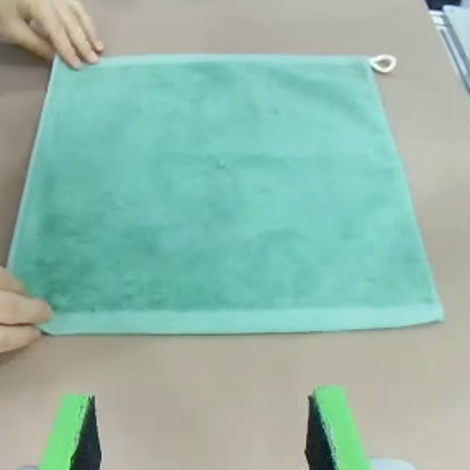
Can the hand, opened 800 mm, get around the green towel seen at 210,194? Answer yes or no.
yes
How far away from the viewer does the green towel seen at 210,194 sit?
about 50.6 cm
